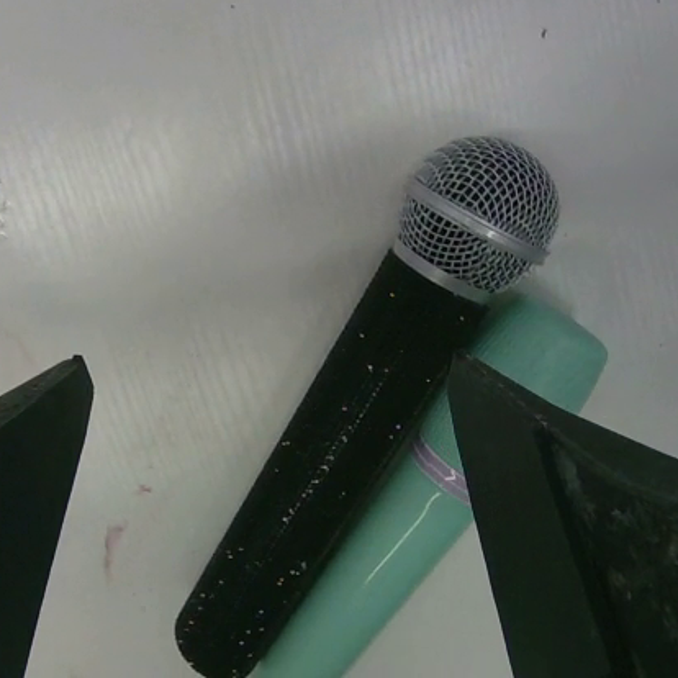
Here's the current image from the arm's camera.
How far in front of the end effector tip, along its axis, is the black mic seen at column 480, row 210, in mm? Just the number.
57
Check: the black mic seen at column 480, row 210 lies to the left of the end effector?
no
